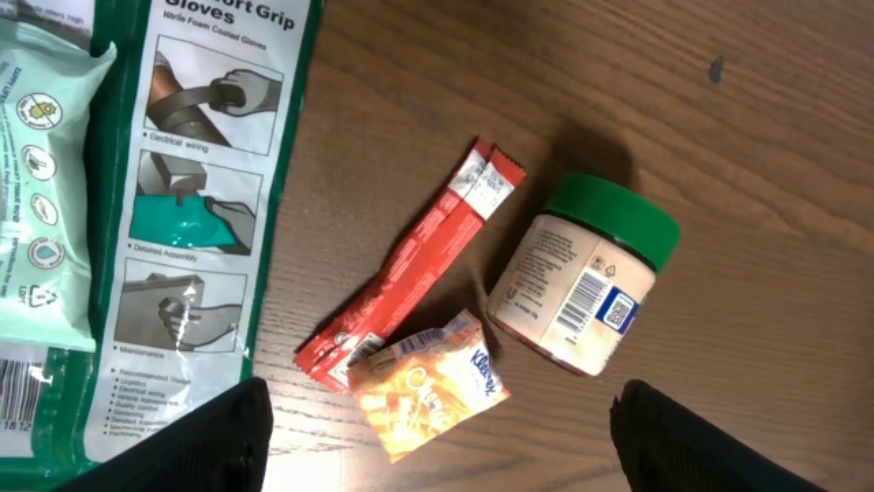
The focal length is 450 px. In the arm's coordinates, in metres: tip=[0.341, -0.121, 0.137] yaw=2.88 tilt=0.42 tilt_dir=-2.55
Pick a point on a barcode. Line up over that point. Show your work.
Barcode: pixel (19, 384)
Where the gripper would land: (360, 271)
Offset right in the image ≈ -0.148 m
Offset up in the image ≈ -0.042 m
Image right, in the arm's axes = (cos(yaw), sin(yaw)) = (cos(2.88), sin(2.88)) = (-0.966, 0.259)
Image up, in the arm's axes = (-sin(yaw), cos(yaw)) = (-0.259, -0.966)
Move = offset right × image right + offset up × image up = -0.148 × (-0.966, 0.259) + (-0.042) × (-0.259, -0.966) = (0.154, 0.002) m
New position = tip + move = (0.341, -0.121) + (0.154, 0.002) = (0.495, -0.119) m
Distance to move = √(0.154² + 0.002²) = 0.154 m
Lined up before moving (within 0.02 m)? 0.154 ≥ 0.02, so no
